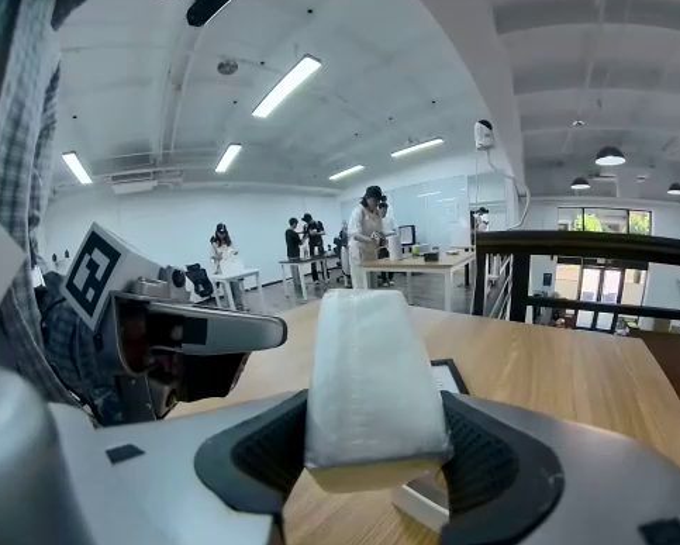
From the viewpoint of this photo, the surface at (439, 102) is 3.2 m away.
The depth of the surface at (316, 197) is 6.5 m.
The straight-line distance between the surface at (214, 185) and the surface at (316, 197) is 2.9 m.
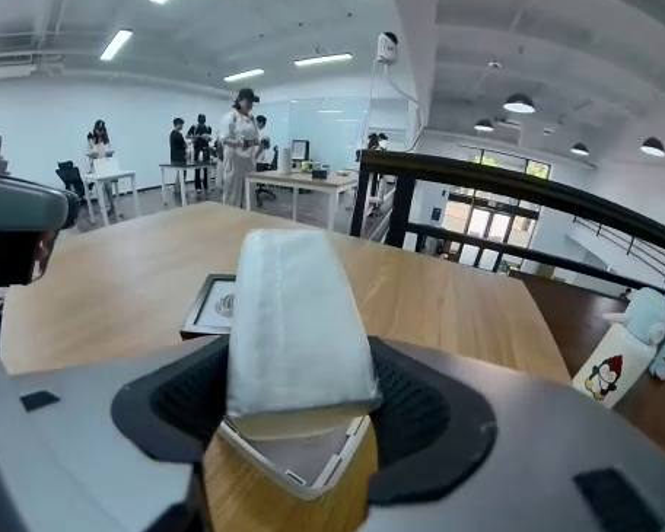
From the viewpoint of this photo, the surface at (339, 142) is 4.8 m away.
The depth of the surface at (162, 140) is 3.7 m.
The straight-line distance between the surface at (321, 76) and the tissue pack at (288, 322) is 6.1 m.
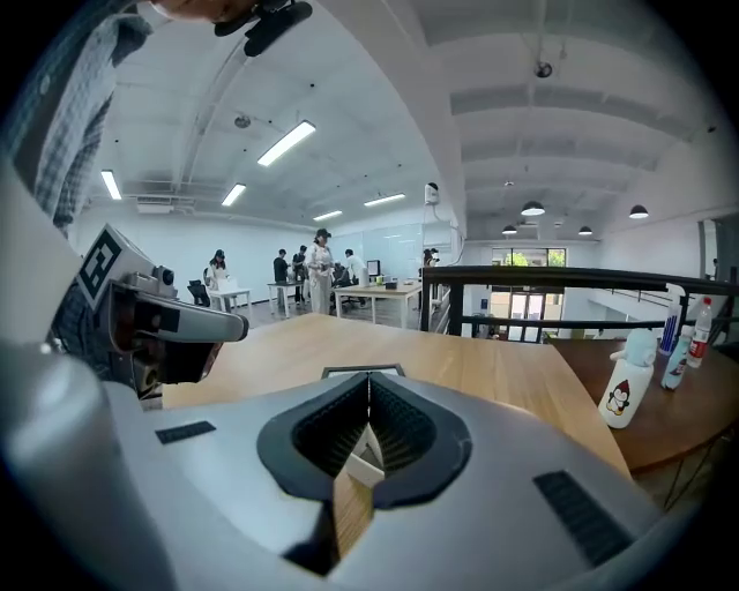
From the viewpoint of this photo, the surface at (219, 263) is 3.1 m away.
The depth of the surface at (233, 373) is 0.4 m.
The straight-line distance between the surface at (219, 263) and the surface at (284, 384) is 4.2 m.
